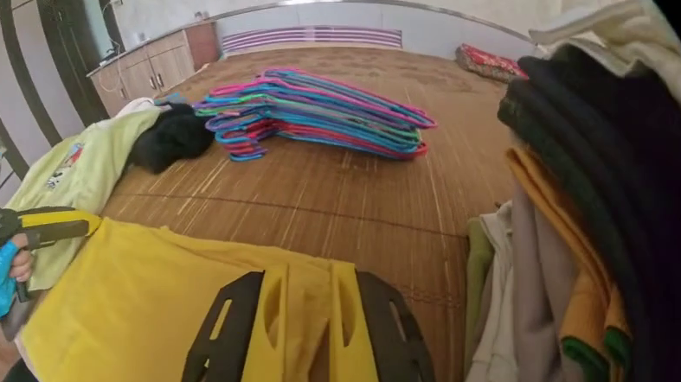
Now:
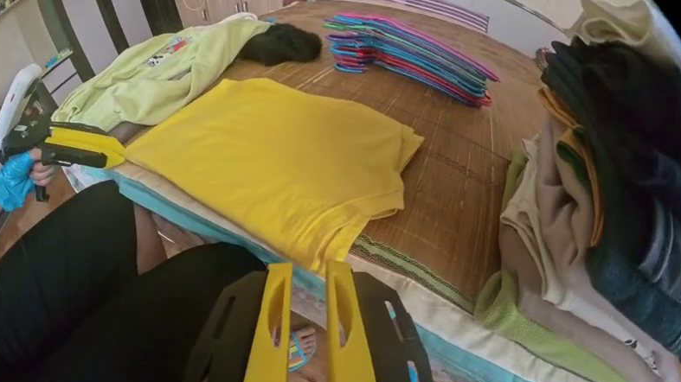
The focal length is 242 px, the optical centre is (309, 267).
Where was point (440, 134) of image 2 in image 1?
[367, 235]
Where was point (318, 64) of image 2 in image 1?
[211, 157]
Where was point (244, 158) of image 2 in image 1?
[119, 370]
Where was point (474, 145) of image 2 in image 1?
[416, 234]
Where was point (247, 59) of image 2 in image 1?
[136, 166]
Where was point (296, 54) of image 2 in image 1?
[183, 151]
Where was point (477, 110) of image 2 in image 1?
[411, 164]
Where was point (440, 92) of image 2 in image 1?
[361, 155]
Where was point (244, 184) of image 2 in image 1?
out of view
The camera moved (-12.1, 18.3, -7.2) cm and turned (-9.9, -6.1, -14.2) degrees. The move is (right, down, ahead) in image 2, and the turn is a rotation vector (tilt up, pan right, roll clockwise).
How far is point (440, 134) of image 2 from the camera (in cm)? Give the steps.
In image 1: (367, 235)
Lens distortion: too large to triangulate
Depth ≈ 39.1 cm
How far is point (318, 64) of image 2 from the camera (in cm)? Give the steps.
In image 1: (211, 157)
Lens distortion: too large to triangulate
Depth ≈ 53.3 cm
